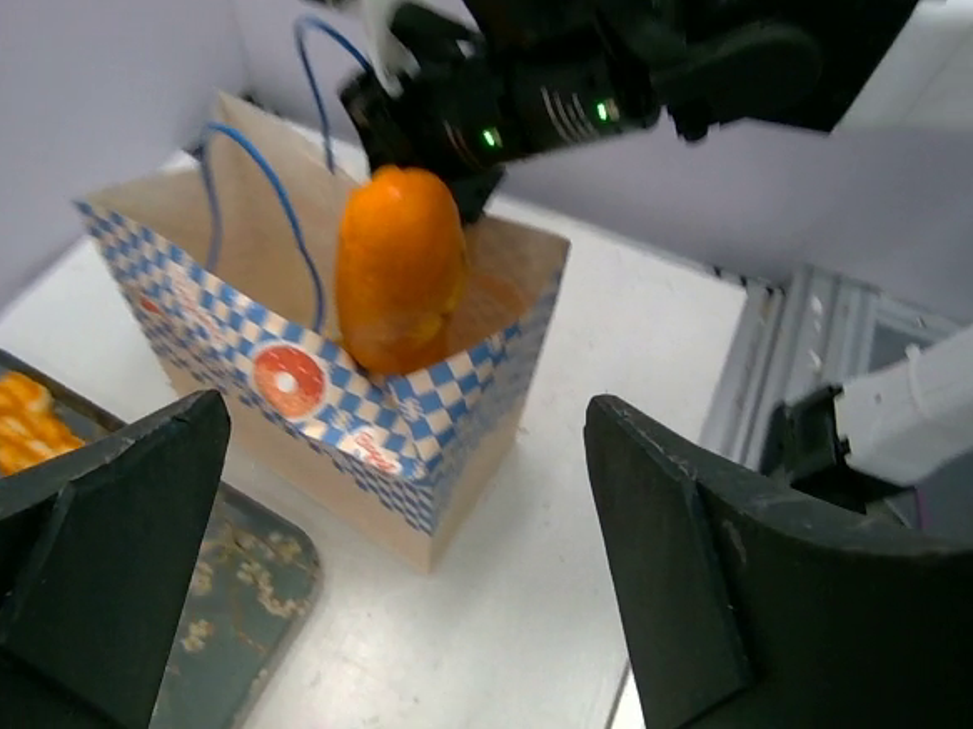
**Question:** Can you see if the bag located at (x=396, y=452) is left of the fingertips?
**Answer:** Yes

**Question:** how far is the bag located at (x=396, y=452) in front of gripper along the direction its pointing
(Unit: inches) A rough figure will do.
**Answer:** About 4 inches, forward only.

